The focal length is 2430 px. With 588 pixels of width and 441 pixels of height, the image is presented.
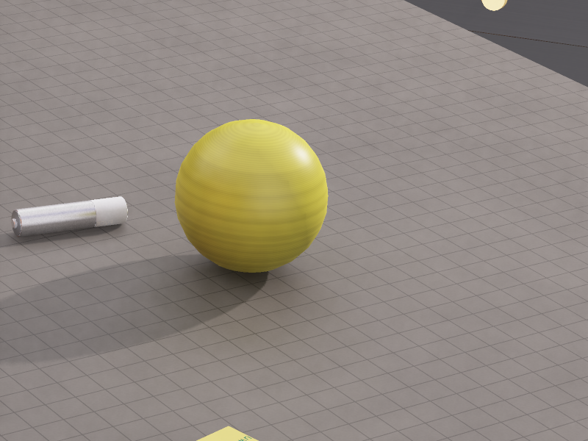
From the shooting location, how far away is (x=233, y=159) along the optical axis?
2.869 ft

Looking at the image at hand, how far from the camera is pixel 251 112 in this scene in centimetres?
106.0

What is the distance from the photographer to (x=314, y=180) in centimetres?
88.4

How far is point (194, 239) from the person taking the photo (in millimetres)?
889

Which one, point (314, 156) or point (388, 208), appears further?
point (388, 208)

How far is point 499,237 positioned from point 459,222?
0.02 metres

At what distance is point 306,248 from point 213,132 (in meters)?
0.06

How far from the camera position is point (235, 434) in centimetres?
75.8

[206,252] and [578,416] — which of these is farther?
[206,252]

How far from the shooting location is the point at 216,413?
800mm

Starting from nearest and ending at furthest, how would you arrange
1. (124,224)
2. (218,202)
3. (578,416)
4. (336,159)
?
(578,416) → (218,202) → (124,224) → (336,159)

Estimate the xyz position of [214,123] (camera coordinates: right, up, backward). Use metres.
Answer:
(-0.034, 0.042, -1.045)

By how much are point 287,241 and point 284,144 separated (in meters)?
0.04

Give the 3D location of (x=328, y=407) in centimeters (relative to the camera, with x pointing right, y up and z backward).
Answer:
(1.2, -6.2, -81.0)

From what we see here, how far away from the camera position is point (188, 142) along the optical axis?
1021mm

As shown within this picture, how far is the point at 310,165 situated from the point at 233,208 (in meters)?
0.03

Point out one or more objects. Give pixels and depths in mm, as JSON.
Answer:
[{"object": "ball", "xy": [251, 195], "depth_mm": 871}]

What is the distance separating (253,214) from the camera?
87.2cm
